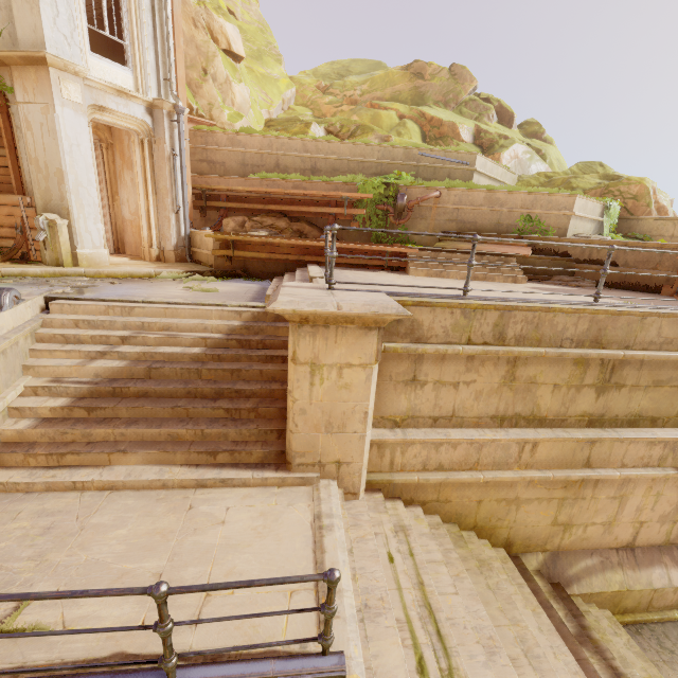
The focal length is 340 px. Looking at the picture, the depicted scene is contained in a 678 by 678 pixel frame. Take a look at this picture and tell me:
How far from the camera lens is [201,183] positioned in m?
12.4

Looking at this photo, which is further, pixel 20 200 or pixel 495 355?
pixel 20 200

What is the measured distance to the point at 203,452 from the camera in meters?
4.69

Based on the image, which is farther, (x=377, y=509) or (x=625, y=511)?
(x=625, y=511)

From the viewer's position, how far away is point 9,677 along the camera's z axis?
2.52m

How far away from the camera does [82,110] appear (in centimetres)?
808

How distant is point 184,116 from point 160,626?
42.2ft

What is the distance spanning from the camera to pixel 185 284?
8477 mm

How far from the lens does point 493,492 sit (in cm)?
579

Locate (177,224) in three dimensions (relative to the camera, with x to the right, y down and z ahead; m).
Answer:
(-5.15, -3.66, 10.80)

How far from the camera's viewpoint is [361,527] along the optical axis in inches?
177

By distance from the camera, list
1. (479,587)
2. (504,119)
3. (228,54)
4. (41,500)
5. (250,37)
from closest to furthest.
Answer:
(41,500) < (479,587) < (228,54) < (250,37) < (504,119)

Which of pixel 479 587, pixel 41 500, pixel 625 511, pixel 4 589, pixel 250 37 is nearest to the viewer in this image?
pixel 4 589

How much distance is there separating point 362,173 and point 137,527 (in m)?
12.7

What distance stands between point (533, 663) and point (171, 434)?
5.47 m

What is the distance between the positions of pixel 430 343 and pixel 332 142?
10578mm

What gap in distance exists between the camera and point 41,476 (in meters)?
4.30

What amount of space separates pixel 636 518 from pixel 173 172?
14.1 m

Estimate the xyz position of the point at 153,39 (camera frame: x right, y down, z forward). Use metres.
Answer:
(-5.14, -8.27, 9.37)

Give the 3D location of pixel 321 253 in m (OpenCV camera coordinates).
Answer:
(-0.51, -2.48, 9.86)

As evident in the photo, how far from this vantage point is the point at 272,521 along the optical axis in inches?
160

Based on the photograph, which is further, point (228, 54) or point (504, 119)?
point (504, 119)

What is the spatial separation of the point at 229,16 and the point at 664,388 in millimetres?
20145
